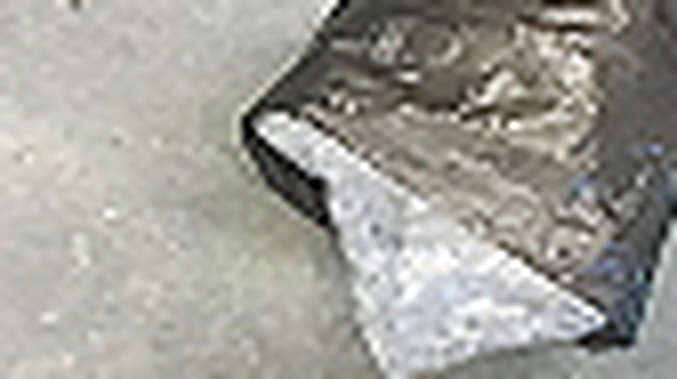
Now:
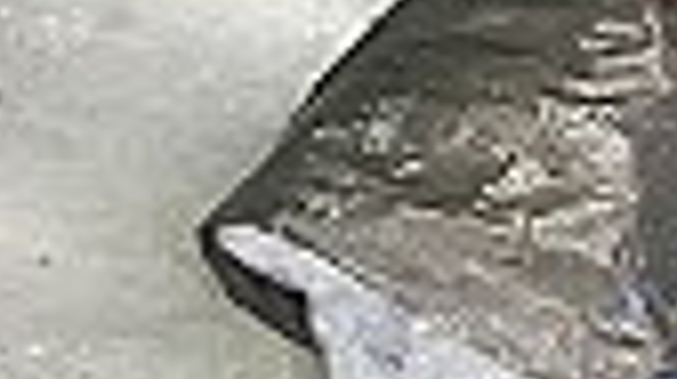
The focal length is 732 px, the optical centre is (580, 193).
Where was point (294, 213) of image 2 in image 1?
[319, 106]
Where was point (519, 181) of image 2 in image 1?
[498, 91]
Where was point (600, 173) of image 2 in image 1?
[565, 88]
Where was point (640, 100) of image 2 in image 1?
[601, 30]
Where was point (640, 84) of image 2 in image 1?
[602, 16]
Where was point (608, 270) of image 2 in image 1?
[564, 165]
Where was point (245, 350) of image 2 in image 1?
[274, 227]
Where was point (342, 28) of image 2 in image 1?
out of view
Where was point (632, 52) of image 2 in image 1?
out of view
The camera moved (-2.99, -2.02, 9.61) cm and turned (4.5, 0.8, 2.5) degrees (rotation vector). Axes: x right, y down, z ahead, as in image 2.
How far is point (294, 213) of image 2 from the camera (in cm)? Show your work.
Match in image 1: (319, 106)
Lens distortion: small
Without the rotation = (319, 106) rotated by (-4.5, -0.8, -2.5) degrees = (307, 175)
Disparity in y = 175 − 213 = -38 px
Pixels from centre = 175 − 193 = -18 px
Depth = (focal length × move down − pixels from centre × move ahead) ÷ disparity = (732 × (-2.02) − (-18) × 9.61) ÷ (-38) = (-1478.64 − (-172.98)) ÷ (-38) = -1305.66 ÷ (-38) = 34.4 cm
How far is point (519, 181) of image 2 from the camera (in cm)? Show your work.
Match in image 1: (498, 91)
Lens distortion: small
Without the rotation = (498, 91) rotated by (-4.5, -0.8, -2.5) degrees = (485, 153)
Disparity in x = 485 − 519 = -34 px
Pixels from centre = 485 − 580 = -95 px
Depth = (focal length × move right − pixels from centre × move ahead) ÷ disparity = (732 × (-2.99) − (-95) × 9.61) ÷ (-34) = (-2188.68 − (-912.95)) ÷ (-34) = -1275.73 ÷ (-34) = 37.5 cm
